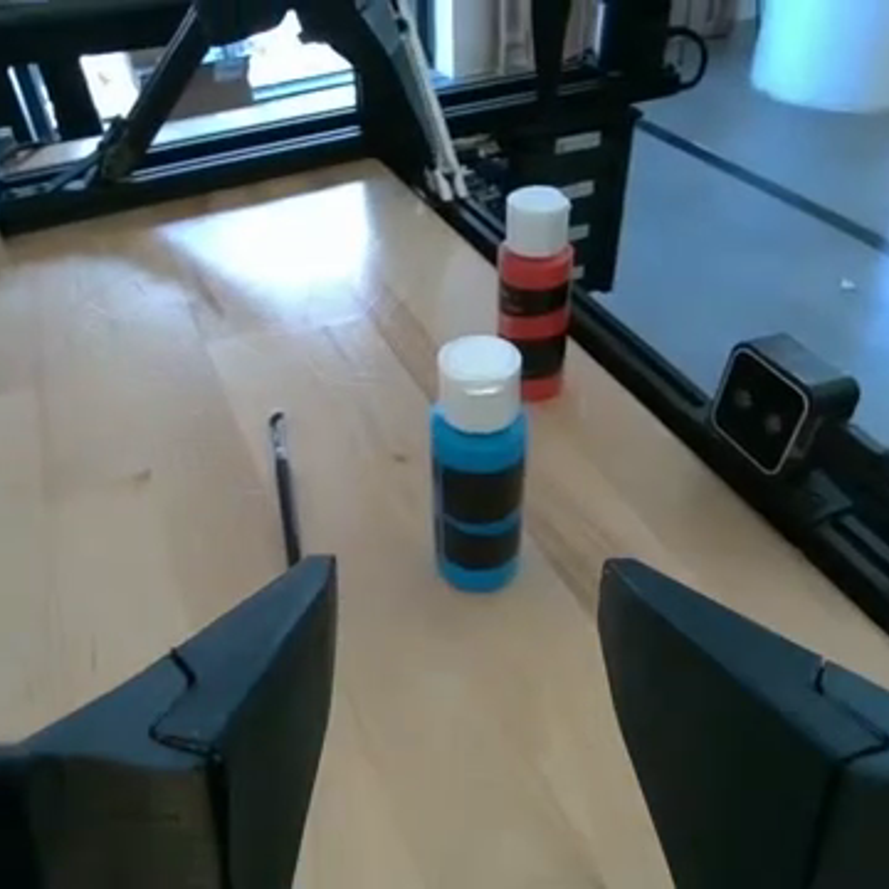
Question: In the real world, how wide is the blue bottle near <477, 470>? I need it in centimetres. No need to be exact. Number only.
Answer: 3

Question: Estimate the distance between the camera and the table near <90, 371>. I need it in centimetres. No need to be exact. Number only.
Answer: 44

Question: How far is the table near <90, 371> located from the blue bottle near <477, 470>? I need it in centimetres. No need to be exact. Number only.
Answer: 27

